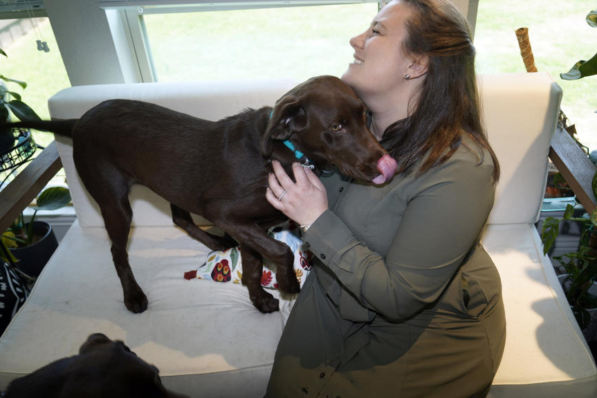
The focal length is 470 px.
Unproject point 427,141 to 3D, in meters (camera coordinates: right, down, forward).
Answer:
(0.37, -0.16, 1.34)

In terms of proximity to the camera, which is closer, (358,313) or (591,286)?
(358,313)

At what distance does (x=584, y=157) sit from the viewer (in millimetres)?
1953

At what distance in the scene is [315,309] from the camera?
161 centimetres

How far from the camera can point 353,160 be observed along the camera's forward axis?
53.6 inches

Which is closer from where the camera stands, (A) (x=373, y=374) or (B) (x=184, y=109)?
(A) (x=373, y=374)

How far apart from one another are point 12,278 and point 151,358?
101cm

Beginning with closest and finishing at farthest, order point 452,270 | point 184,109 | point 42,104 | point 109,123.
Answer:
point 452,270 < point 109,123 < point 184,109 < point 42,104

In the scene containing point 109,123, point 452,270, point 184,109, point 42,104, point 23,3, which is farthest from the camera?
point 42,104

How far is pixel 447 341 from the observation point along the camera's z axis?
144 centimetres

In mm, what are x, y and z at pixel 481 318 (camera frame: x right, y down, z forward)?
(582, 379, 1492)

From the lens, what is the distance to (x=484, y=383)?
4.76 feet

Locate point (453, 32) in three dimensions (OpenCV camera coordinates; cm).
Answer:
(44, -47, 132)

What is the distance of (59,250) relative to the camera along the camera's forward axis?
2332mm

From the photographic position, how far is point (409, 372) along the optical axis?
140 centimetres

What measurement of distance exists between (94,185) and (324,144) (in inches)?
38.6

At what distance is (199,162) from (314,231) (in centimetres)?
56

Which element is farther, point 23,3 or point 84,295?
point 23,3

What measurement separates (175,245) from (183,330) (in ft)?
1.88

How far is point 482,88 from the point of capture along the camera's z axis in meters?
1.98

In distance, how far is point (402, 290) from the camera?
1272 mm

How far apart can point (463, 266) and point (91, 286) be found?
5.16 ft

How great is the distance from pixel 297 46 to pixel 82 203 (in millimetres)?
1498
